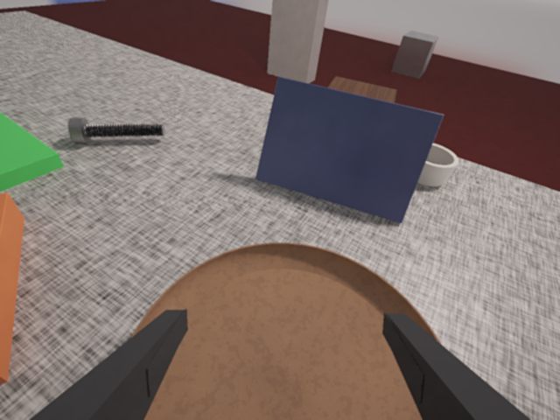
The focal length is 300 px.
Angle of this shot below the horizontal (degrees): 42
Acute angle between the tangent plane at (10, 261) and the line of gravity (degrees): 0
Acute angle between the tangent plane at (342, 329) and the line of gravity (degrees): 90
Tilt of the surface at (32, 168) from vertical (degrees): 1
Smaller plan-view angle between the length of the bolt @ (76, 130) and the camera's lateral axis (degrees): 12
